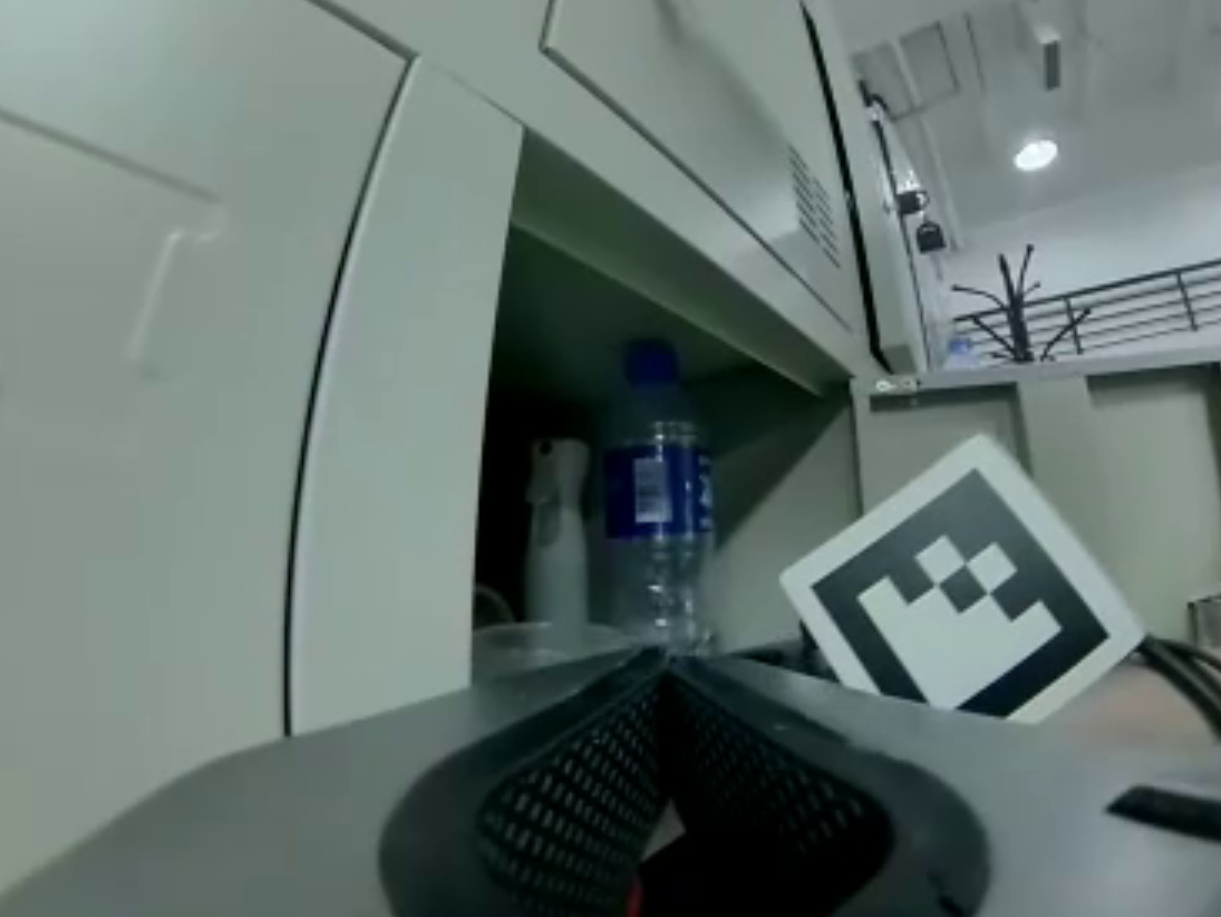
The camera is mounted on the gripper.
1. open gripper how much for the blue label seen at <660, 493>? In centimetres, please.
Roughly 5.6cm.
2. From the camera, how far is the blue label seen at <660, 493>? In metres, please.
Roughly 0.257m.
